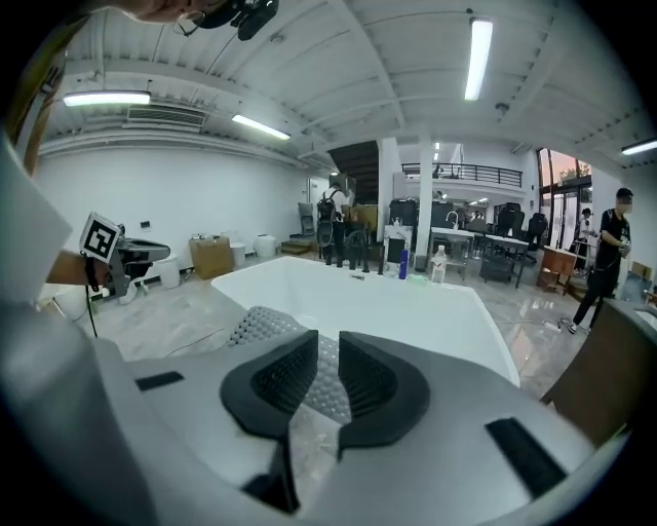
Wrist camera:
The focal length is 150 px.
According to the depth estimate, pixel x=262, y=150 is 305 cm from the camera.
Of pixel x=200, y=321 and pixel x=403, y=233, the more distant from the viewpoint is pixel x=403, y=233.
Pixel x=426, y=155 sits 221 cm from the camera.
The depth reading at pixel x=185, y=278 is 215 cm.
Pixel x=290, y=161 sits 376 cm from the camera.
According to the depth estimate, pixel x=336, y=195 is 253 cm from the camera.
